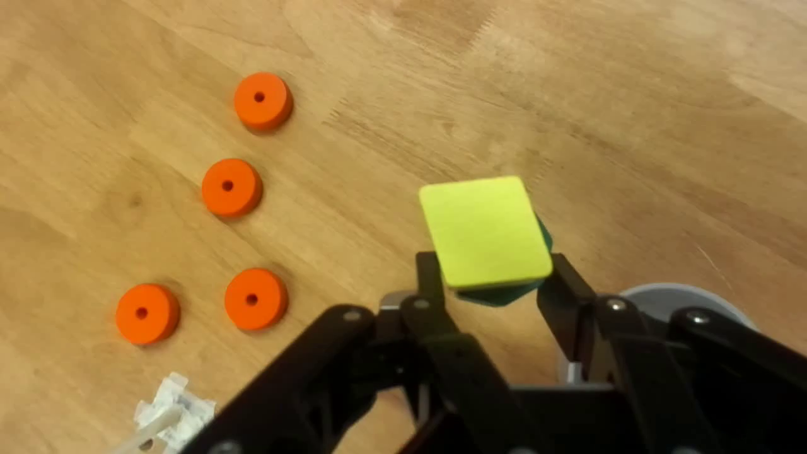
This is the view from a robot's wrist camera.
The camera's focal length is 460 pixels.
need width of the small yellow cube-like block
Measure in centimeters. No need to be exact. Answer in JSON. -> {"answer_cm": 3}
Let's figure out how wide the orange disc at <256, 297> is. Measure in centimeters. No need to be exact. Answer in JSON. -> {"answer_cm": 4}
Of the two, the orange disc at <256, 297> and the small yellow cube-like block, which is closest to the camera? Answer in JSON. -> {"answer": "small yellow cube-like block"}
